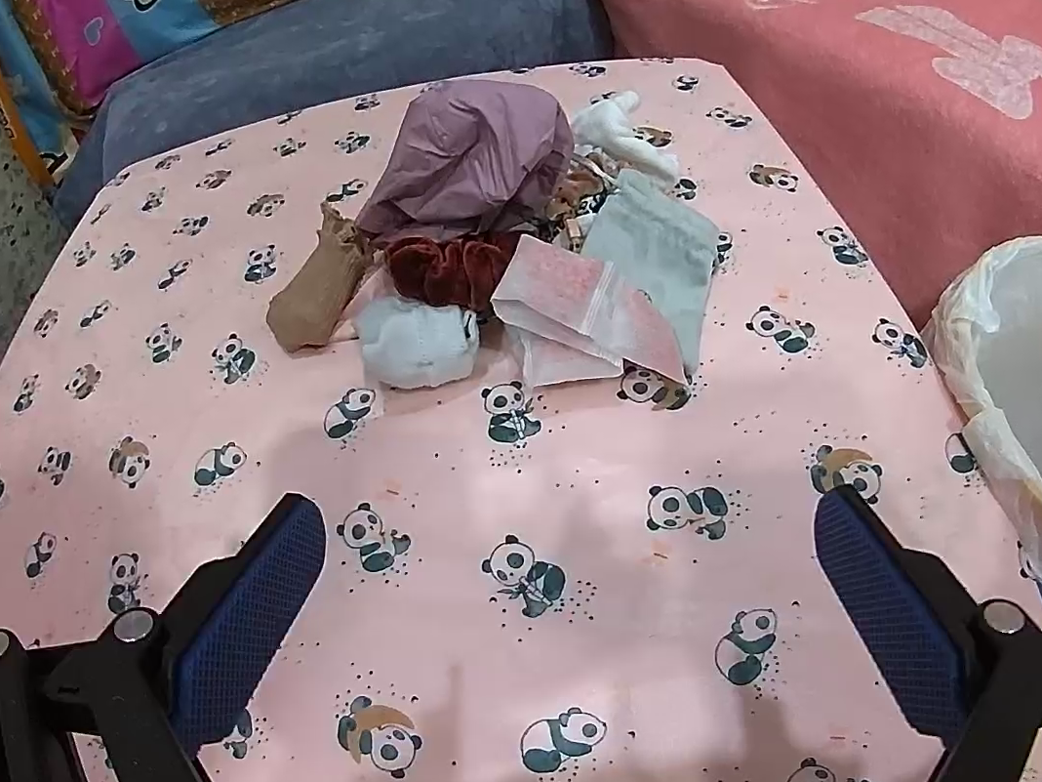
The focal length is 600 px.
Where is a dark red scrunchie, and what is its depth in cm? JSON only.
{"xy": [446, 274], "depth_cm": 26.3}
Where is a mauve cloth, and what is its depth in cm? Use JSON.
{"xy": [484, 150], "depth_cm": 26.1}
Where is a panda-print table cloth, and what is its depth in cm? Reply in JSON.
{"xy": [570, 692], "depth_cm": 19.4}
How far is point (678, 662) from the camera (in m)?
0.20
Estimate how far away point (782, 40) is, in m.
0.52
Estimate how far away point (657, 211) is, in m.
0.31
